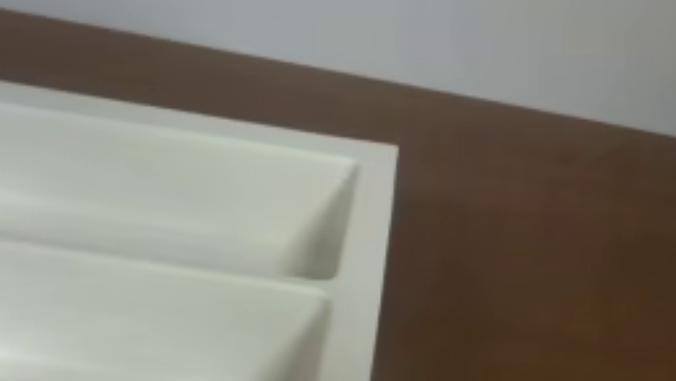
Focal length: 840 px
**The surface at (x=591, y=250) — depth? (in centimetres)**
Roughly 46.2 cm.

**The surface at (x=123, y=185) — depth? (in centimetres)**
Roughly 42.6 cm.

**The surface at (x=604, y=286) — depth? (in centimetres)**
Roughly 43.3 cm.

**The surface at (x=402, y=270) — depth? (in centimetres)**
Roughly 42.5 cm.

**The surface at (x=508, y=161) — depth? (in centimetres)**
Roughly 54.1 cm.

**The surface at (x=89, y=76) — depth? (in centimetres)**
Roughly 57.0 cm.

